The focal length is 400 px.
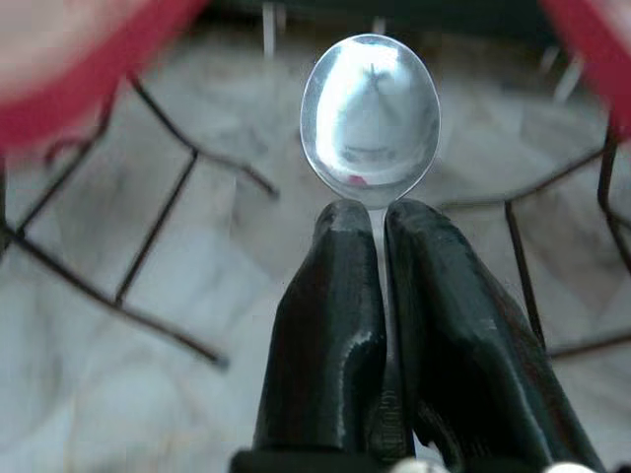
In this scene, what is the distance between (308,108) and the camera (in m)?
0.116

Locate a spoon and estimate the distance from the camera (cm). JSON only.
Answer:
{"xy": [372, 118], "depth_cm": 11.6}

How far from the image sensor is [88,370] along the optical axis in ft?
2.578

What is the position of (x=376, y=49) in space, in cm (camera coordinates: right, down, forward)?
(1.8, -5.3, 11.5)

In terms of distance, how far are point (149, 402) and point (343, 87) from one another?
808mm

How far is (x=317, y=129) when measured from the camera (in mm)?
116

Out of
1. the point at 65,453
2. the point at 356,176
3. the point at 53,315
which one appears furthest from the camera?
the point at 53,315

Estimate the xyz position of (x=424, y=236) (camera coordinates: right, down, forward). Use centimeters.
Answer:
(2.0, 0.1, 7.2)

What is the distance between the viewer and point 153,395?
759 millimetres

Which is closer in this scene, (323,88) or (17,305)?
(323,88)

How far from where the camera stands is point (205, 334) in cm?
82.8

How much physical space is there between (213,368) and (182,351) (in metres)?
0.075

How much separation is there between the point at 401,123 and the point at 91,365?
0.882 meters

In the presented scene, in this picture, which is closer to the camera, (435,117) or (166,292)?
(435,117)

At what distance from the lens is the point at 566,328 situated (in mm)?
866

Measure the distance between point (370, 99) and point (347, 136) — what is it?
0.52 inches

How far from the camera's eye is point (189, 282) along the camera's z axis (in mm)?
897

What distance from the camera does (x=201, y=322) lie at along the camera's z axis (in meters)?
0.843
